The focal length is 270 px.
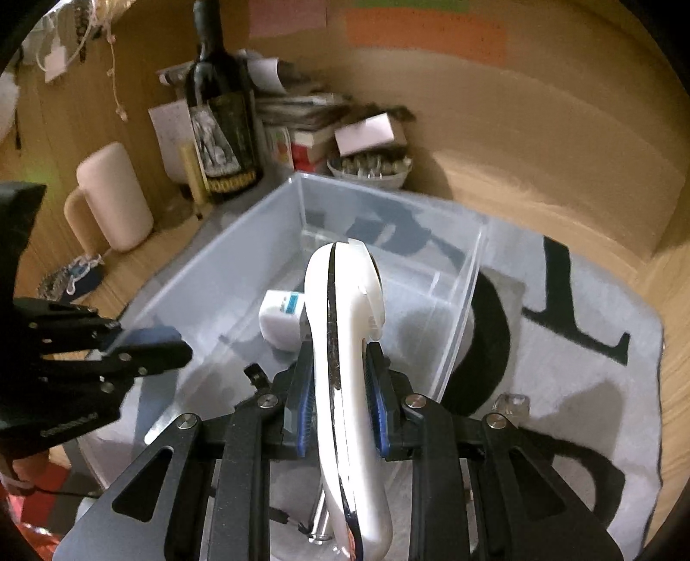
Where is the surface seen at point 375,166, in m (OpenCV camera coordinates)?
(0.045, -0.140, 0.287)

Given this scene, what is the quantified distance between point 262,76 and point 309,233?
0.651 ft

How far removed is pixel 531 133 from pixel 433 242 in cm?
22.6

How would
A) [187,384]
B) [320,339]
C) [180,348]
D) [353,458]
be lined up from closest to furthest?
[353,458] → [320,339] → [180,348] → [187,384]

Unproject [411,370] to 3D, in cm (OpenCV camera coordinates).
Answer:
(5.3, 5.9, 17.8)

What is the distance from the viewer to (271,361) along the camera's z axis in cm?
18.6

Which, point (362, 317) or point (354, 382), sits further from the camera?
point (362, 317)

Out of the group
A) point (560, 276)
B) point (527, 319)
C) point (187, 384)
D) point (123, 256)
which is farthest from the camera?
point (123, 256)

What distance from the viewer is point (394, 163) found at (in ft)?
0.96

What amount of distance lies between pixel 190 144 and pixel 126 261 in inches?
7.46

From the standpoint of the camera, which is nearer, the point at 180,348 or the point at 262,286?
the point at 180,348

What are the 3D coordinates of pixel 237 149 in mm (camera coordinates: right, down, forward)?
(-110, -151, 251)

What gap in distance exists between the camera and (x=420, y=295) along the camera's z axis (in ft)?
0.72

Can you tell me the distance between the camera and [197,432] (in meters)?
0.06

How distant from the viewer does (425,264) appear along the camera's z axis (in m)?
0.22

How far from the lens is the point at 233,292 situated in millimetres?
197

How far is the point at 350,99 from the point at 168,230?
1.067 feet

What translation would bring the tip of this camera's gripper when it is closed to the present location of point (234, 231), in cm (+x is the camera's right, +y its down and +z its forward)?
(-7.4, -7.5, 4.7)

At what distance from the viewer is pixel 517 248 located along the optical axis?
0.25 metres

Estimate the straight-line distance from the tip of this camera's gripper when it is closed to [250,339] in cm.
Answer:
9.8

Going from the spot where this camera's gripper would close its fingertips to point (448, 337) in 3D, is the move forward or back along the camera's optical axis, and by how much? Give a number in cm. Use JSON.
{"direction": "forward", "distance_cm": 6.4}

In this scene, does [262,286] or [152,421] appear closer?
[152,421]

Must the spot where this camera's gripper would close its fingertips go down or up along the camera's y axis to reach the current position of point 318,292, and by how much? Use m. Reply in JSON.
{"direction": "up", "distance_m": 0.034}

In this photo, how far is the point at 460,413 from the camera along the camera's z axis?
0.506 feet

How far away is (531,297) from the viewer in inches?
8.41

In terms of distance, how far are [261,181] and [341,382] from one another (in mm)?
282

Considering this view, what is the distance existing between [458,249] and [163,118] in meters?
0.43
